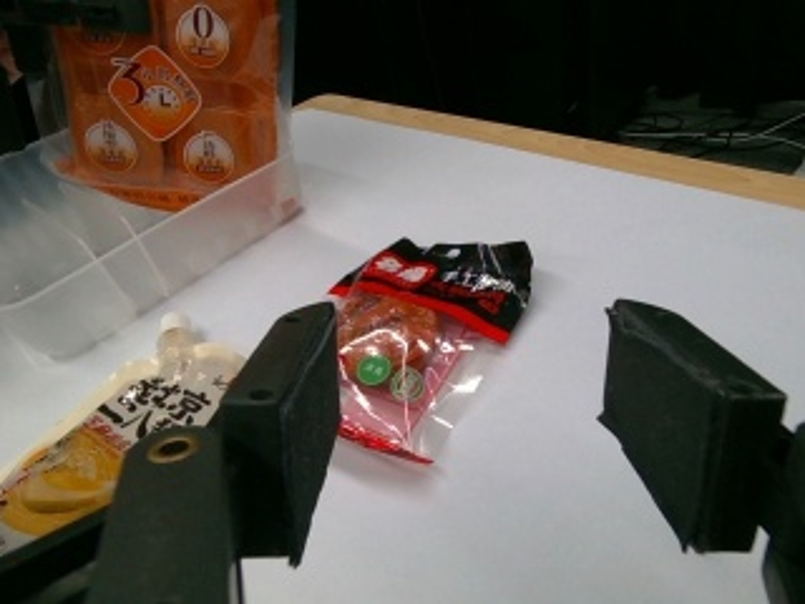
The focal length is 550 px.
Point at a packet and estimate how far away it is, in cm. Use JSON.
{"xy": [433, 300], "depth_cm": 29.8}
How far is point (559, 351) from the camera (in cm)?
27.9
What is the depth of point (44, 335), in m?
0.33
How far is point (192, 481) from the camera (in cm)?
6.1
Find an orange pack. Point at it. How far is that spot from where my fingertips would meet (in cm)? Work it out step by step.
Where the fingertips would meet: pixel (470, 334), depth: about 11.2 cm
Orange pack: pixel (174, 106), depth: about 37.2 cm
Forward = object depth - fingertip depth = 37.2 - 11.2 = 26.0 cm
Right of the fingertips: about -18.1 cm
Down from the fingertips: about -14.0 cm
Distance = sqrt(forward^2 + right^2 + down^2) = sqrt(26.0^2 + (-18.1)^2 + (-14.0)^2) = 34.6 cm
